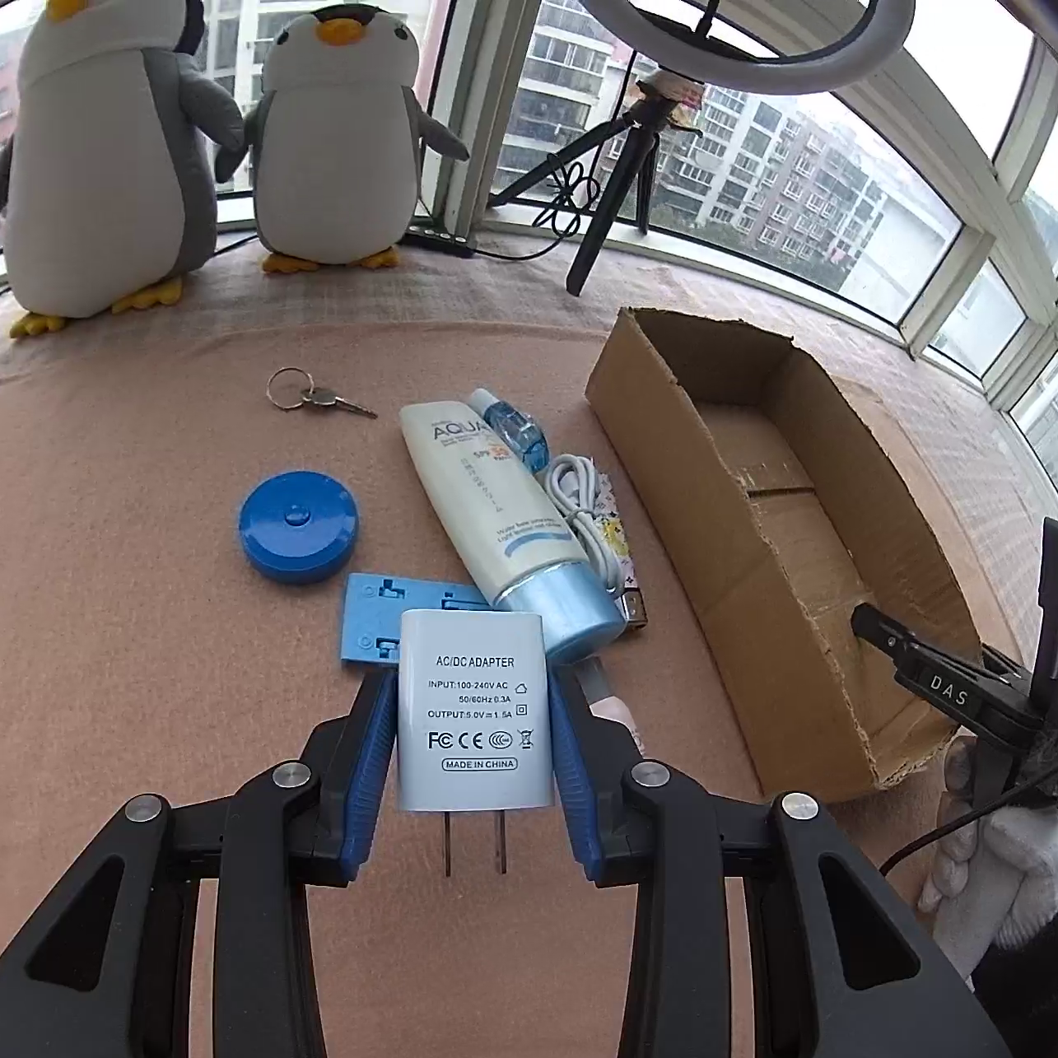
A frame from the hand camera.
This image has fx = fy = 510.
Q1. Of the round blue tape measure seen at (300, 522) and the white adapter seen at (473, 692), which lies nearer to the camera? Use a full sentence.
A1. Looking at the round blue tape measure seen at (300, 522) and the white adapter seen at (473, 692), what sits nearer the lens is the white adapter.

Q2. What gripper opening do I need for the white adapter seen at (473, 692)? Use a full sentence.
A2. The estimated width of the white adapter seen at (473, 692) is 32 mm.

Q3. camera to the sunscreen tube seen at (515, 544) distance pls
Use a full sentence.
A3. From the viewpoint of this photo, the sunscreen tube seen at (515, 544) is 182 mm away.

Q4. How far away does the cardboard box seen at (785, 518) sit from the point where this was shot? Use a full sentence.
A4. In camera coordinates, the cardboard box seen at (785, 518) has a depth of 263 mm.

